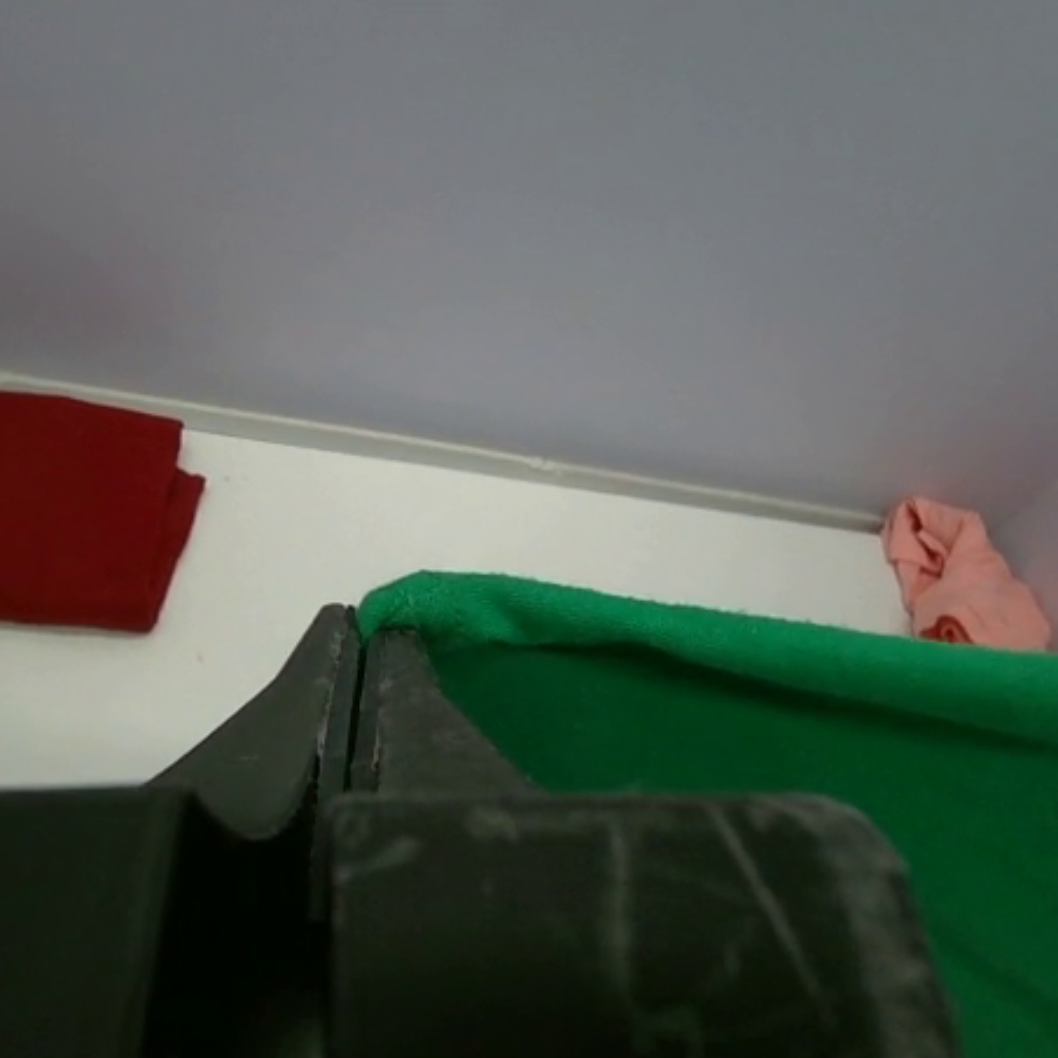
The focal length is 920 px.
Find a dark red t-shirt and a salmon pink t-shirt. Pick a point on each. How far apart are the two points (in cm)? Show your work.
Dark red t-shirt: at (24, 503), depth ≈ 74.7 cm
Salmon pink t-shirt: at (958, 568), depth ≈ 92.7 cm
Offset across the image ≈ 87.9 cm
Depth offset = 92.7 - 74.7 = 18.0 cm
Straight-line distance = sqrt(offset across the image^2 + depth offset^2) = sqrt(87.9^2 + 18.0^2) = 89.7 cm
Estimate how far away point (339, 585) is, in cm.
80.5
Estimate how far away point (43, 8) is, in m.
0.615
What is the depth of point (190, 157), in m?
0.701
